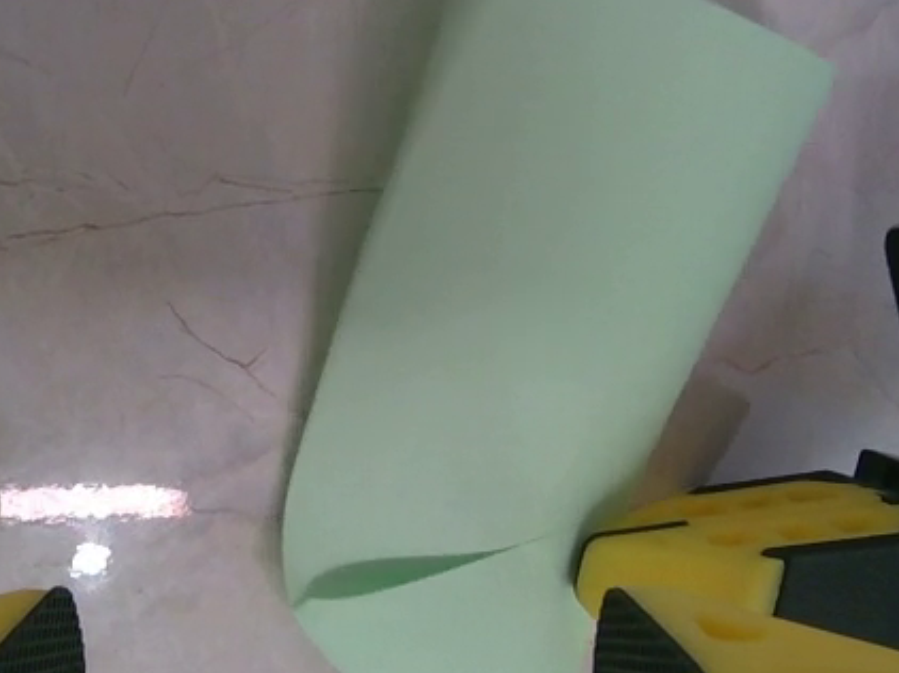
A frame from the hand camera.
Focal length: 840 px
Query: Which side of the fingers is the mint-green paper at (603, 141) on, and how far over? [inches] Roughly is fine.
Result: Right: 2 in
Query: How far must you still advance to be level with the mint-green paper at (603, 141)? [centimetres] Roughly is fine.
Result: 8 cm
